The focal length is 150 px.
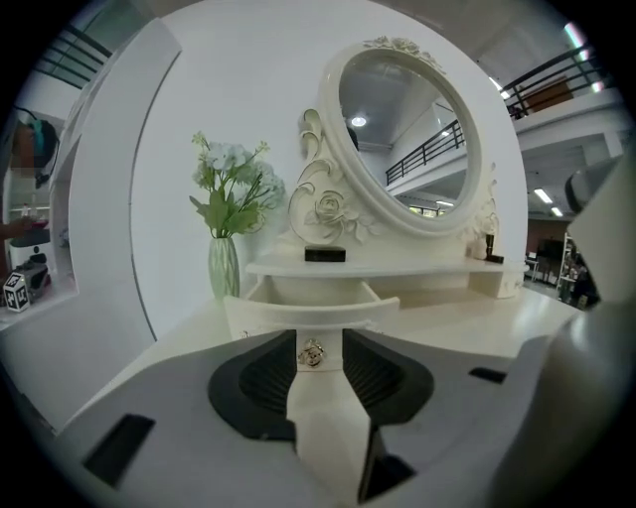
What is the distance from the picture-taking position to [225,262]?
235 millimetres

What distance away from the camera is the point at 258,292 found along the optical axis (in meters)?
0.186

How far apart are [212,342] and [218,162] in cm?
24.5

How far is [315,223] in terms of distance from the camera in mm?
312

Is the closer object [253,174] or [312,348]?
[312,348]

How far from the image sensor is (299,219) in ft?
1.014

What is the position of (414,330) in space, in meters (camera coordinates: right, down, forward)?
(0.146, 0.118, 0.195)

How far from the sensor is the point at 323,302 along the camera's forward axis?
0.226m

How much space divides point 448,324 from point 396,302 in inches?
7.16

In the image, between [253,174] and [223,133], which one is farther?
[223,133]

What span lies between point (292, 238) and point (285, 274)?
0.142 m

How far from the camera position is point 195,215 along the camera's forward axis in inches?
12.55

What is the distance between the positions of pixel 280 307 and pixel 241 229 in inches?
7.48

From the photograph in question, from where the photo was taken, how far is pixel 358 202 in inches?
12.12

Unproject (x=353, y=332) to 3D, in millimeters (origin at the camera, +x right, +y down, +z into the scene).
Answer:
(22, 52, 93)

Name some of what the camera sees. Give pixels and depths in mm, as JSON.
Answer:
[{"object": "vase", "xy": [224, 268], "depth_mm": 234}, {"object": "small metal knob", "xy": [311, 351], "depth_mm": 123}]

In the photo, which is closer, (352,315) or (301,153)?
(352,315)

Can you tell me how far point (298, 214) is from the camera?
0.307m
